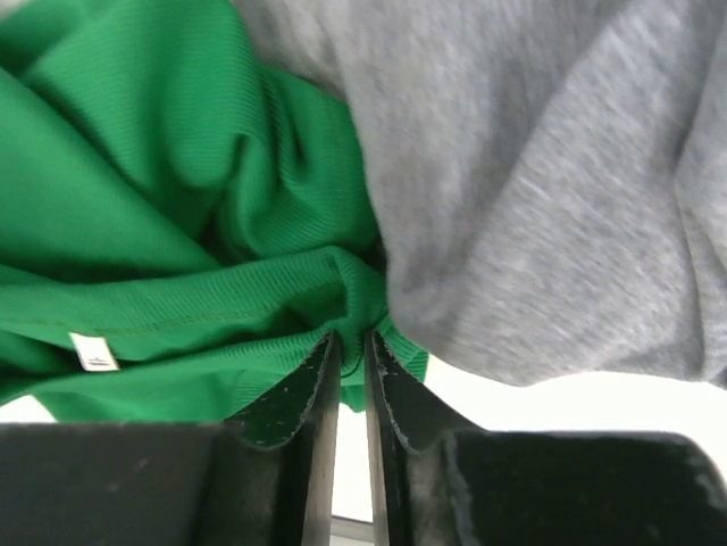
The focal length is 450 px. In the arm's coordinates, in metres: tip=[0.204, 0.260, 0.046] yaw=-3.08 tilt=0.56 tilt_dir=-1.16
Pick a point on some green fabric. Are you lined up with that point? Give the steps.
Green fabric: at (187, 222)
Going straight down, the gripper lands at: (352, 337)
Gap right in the image: about -0.060 m
Gap up in the image: about 0.035 m
Image right, in the arm's axes = (cos(yaw), sin(yaw)) = (cos(-3.08), sin(-3.08)) = (-0.998, -0.062)
Image up, in the arm's axes = (-sin(yaw), cos(yaw)) = (0.062, -0.998)
Move = gap right * image right + gap up * image up = -0.060 * (-0.998, -0.062) + 0.035 * (0.062, -0.998) = (0.062, -0.031) m
Goal = tip + move = (0.204, 0.260) + (0.062, -0.031) = (0.266, 0.229) m
Length of the move = sqrt(0.062^2 + (-0.031)^2) = 0.069 m
Lined up (within 0.02 m)? 0.069 >= 0.02, so no
